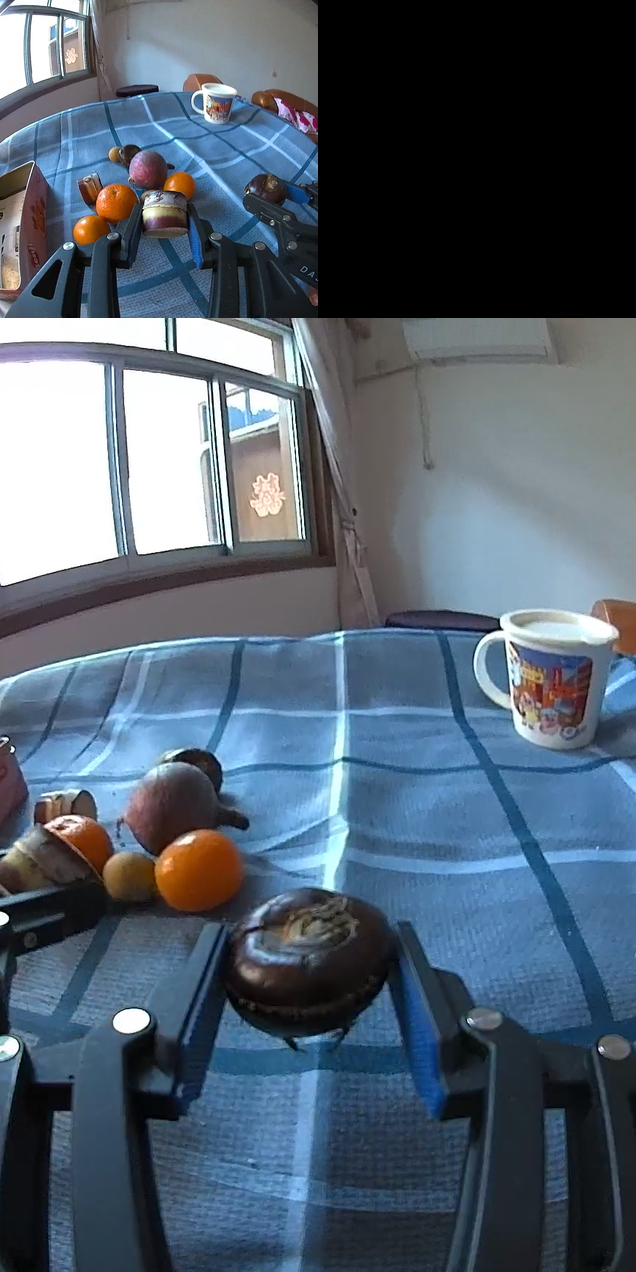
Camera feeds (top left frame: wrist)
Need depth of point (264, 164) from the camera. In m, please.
It's about 0.232 metres away.

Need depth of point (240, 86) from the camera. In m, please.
It's about 2.158 metres away.

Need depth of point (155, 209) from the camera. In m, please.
It's about 0.096 metres away.

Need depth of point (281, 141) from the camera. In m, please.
It's about 0.267 metres away.

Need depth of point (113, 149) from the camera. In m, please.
It's about 0.248 metres away.

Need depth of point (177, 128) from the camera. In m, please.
It's about 0.351 metres away.

